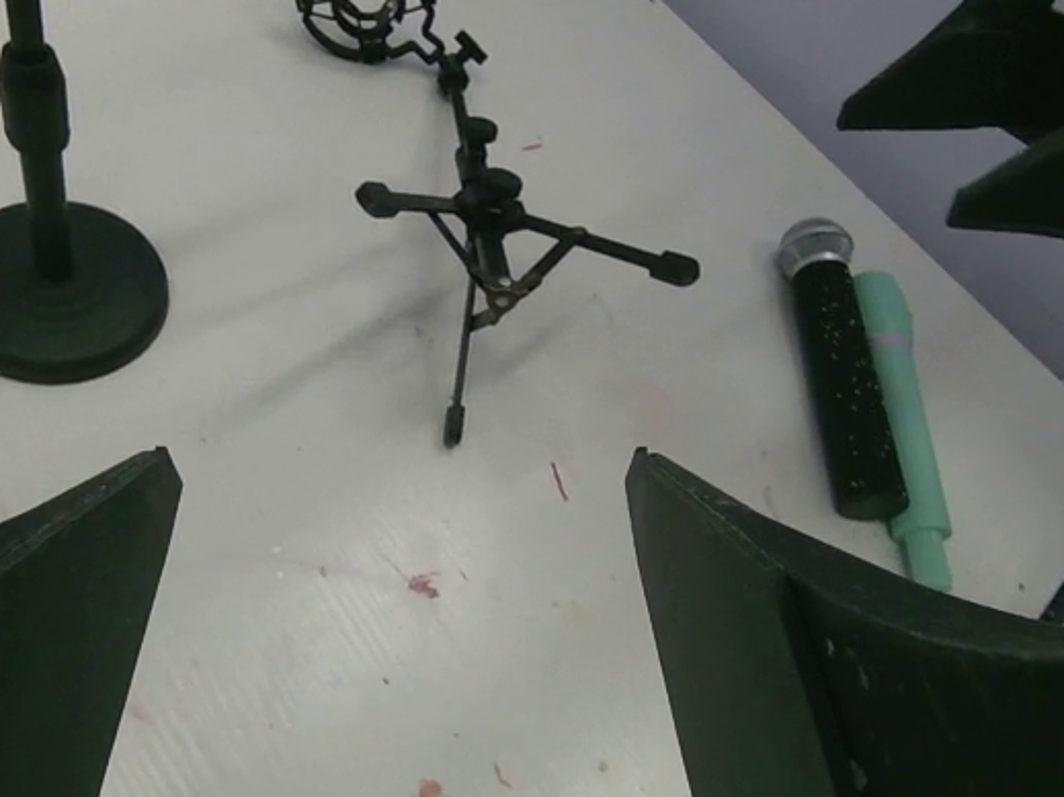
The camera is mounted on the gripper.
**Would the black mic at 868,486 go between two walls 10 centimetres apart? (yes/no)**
Yes.

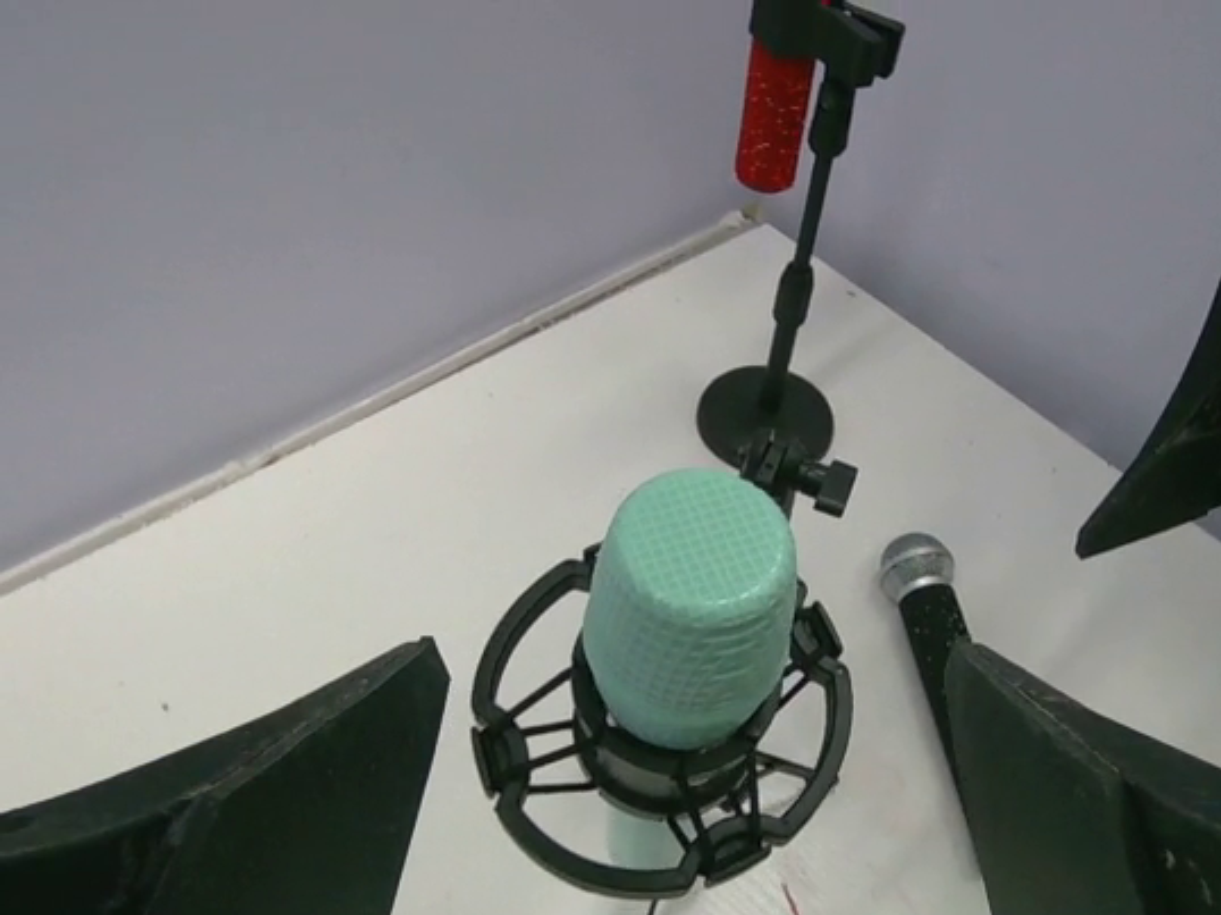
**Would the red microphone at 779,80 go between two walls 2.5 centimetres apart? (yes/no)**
No.

